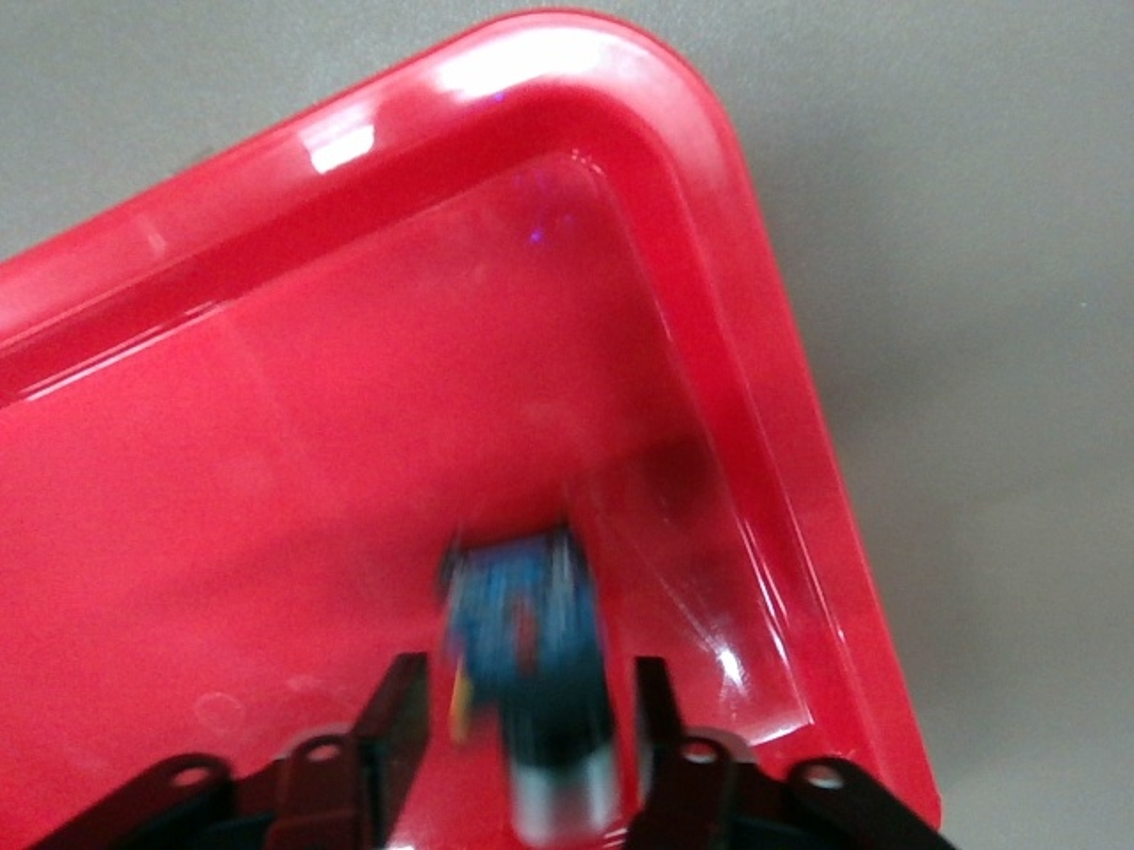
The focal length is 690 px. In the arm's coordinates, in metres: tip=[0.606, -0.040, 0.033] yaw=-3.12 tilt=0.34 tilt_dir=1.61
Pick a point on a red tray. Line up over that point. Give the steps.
Red tray: pixel (473, 300)
Where the gripper would land: (529, 692)
Error right in the picture ≈ -0.012 m
Error up in the picture ≈ 0.085 m
Picture right, in the arm's axes = (cos(yaw), sin(yaw)) = (cos(-3.12), sin(-3.12)) = (-1.000, -0.022)
Picture up, in the arm's axes = (-sin(yaw), cos(yaw)) = (0.022, -1.000)
Move = error right × picture right + error up × picture up = -0.012 × (-1.000, -0.022) + 0.085 × (0.022, -1.000) = (0.014, -0.085) m
New position = tip + move = (0.606, -0.040) + (0.014, -0.085) = (0.620, -0.125) m
Distance to move = √(0.014² + (-0.085)²) = 0.086 m
Lined up to begin with (within 0.02 m)? 0.086 ≥ 0.02, so no
